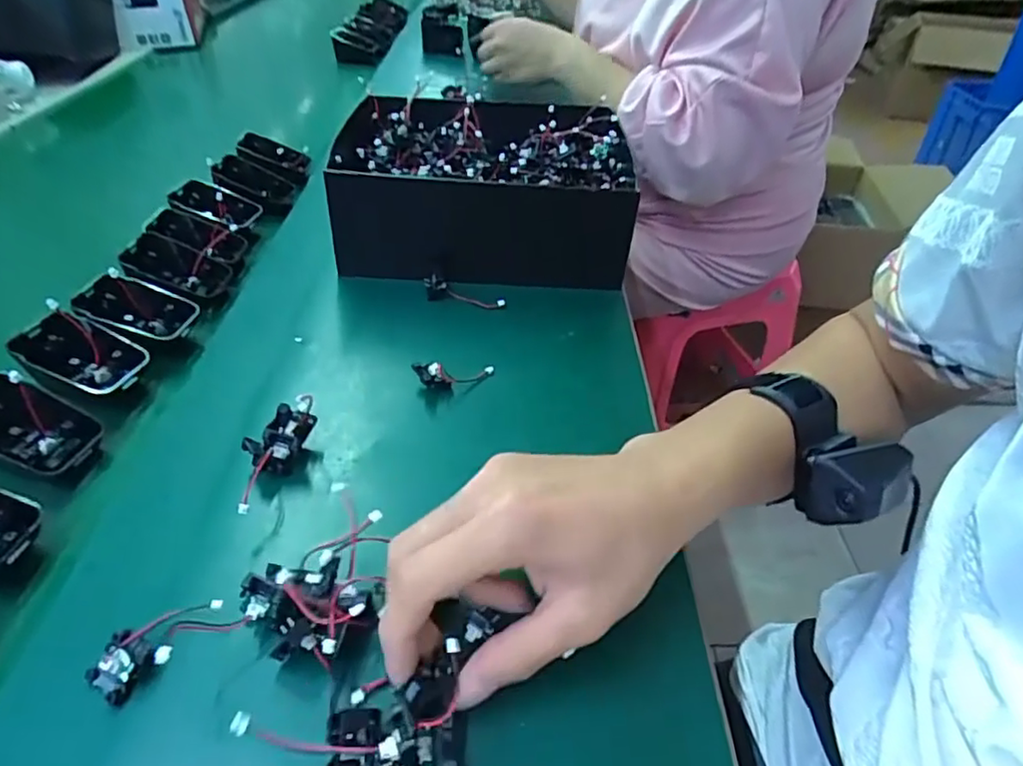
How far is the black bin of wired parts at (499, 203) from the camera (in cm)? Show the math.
Edge pixels: (324, 184), (639, 201)
True size ≈ 27.7 cm
Size in pixels = sqrt((639 - 324)^2 + (201 - 184)^2) = 315 px
Focal length ≈ 620 px
Depth = focal length * true size / size in pixels = 620 * 27.7 / 315 = 54.5 cm
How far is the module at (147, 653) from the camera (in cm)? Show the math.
Edge pixels: (109, 704), (219, 599)
True size ≈ 6.5 cm
Size in pixels = sqrt((219 - 109)^2 + (704 - 599)^2) = 152 px
Depth = focal length * true size / size in pixels = 620 * 6.5 / 152 = 26.5 cm
